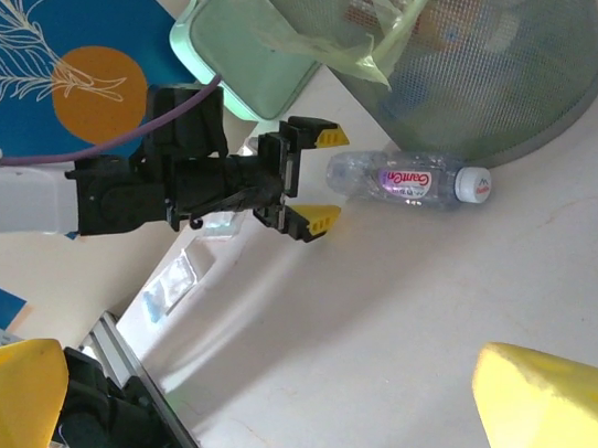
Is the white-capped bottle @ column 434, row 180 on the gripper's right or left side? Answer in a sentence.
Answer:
Measured against the claw, the white-capped bottle @ column 434, row 180 lies right.
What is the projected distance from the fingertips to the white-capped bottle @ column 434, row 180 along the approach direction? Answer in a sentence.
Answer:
The white-capped bottle @ column 434, row 180 lies ahead of the gripper tips, along the gripper axis, by 11.9 inches.
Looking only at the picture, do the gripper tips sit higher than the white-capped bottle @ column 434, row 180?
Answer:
No.
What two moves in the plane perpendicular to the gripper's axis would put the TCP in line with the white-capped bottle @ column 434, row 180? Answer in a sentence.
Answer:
Aligning the claw with the white-capped bottle @ column 434, row 180 in gripper coordinates takes 6.1 inches right and 3.4 inches down.
